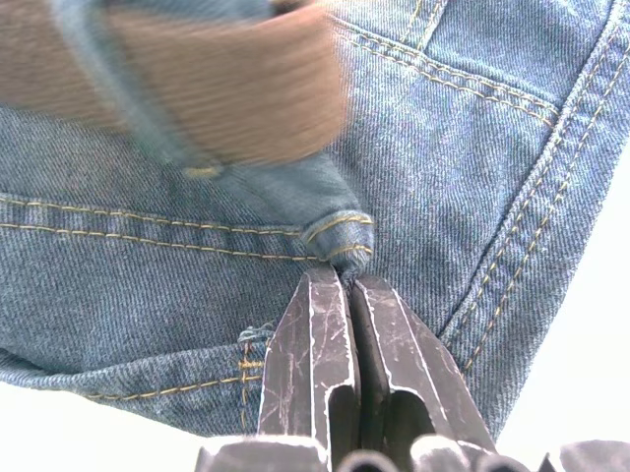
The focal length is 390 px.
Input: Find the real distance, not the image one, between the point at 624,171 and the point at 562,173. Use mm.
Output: 19 mm
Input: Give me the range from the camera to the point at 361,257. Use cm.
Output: 9.6 cm
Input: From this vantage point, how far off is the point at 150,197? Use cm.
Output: 10.7 cm
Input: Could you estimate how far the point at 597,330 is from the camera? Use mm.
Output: 109 mm
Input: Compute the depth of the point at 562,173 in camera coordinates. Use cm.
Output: 11.1 cm
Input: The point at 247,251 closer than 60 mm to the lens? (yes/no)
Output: No
